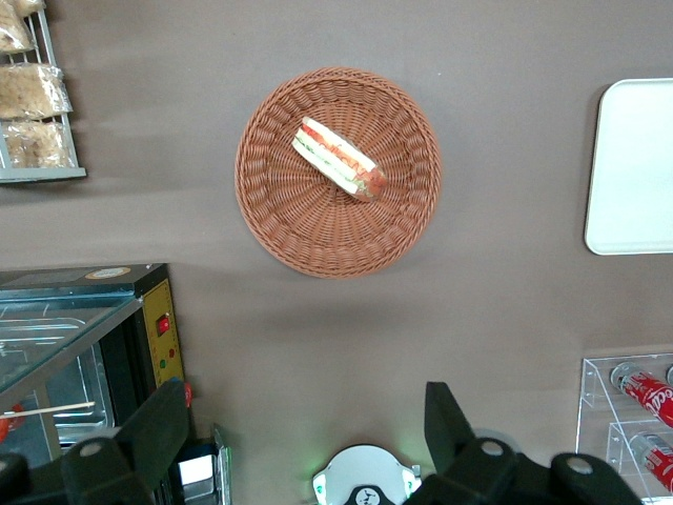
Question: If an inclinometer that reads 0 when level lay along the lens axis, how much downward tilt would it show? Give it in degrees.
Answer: around 77 degrees

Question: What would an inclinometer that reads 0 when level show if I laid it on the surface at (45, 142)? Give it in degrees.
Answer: around 15 degrees

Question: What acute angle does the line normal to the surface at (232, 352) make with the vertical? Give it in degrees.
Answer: around 0 degrees

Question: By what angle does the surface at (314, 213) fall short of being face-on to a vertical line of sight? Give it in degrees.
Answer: around 2 degrees

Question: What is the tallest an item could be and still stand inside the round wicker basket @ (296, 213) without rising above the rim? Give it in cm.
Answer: around 4.4 centimeters

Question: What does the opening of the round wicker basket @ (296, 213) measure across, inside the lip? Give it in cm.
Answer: around 27.2 centimeters

